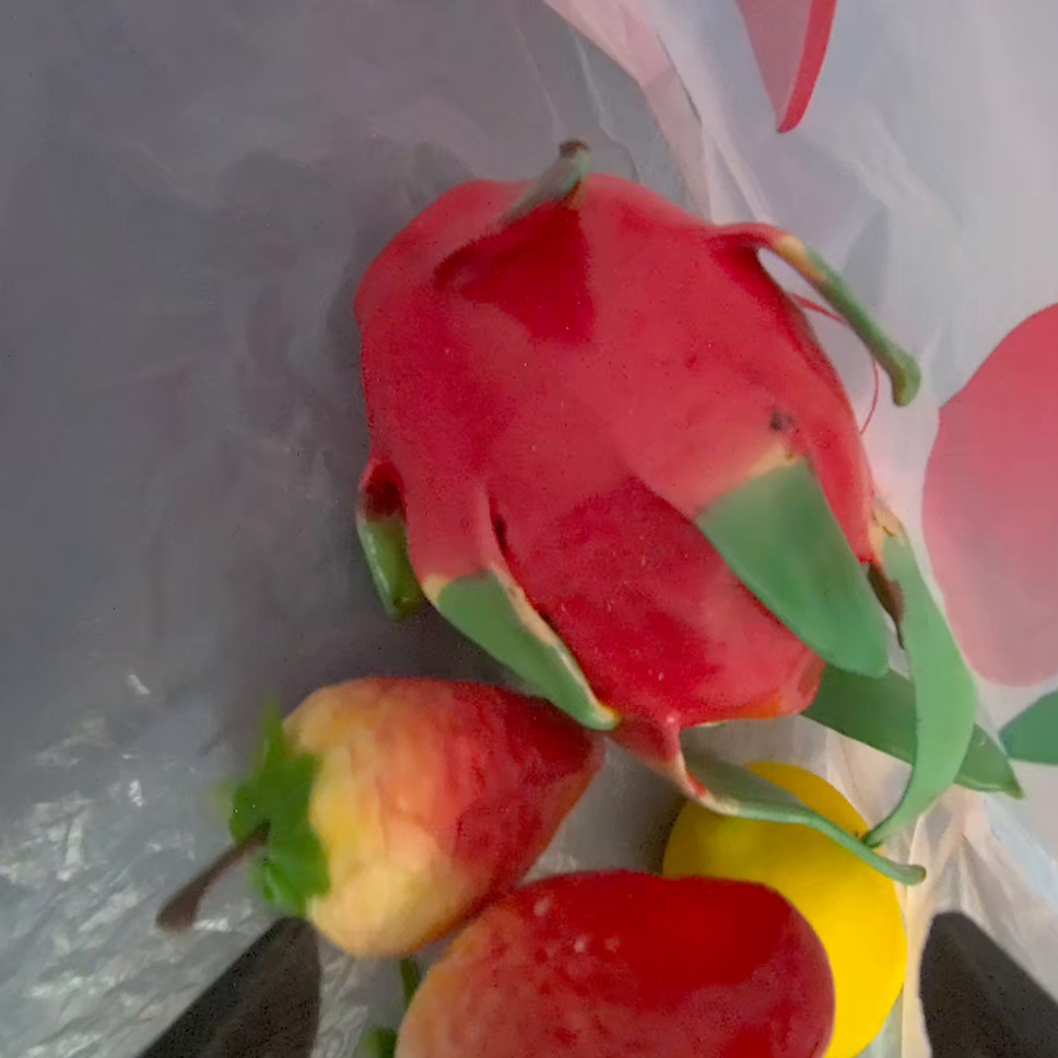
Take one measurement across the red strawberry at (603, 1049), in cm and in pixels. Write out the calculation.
Physical span ≈ 6.3 cm
Edges: (397, 1049), (823, 1049)
Span in pixels = 823 - 397 = 426 px
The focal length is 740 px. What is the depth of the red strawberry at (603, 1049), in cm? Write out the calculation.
Depth = focal length * physical span / span in pixels = 740 * 6.3 / 426 = 10.9 cm
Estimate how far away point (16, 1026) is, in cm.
12.6
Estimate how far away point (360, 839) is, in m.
0.115
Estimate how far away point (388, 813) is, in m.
0.117
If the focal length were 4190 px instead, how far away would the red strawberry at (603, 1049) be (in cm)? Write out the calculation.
Depth = focal length * physical span / span in pixels = 4190 * 6.3 / 426 = 62.0 cm
